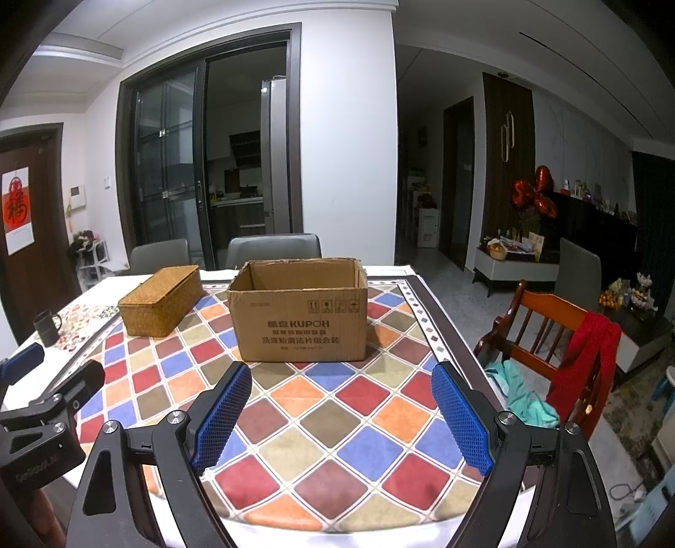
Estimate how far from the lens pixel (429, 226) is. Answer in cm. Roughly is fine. 353cm.
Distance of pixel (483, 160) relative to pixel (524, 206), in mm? 637mm.
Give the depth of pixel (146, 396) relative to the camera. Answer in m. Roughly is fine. 0.34m.
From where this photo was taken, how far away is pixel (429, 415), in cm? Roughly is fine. 34cm.
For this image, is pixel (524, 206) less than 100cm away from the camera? No.
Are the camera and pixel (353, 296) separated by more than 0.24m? Yes.
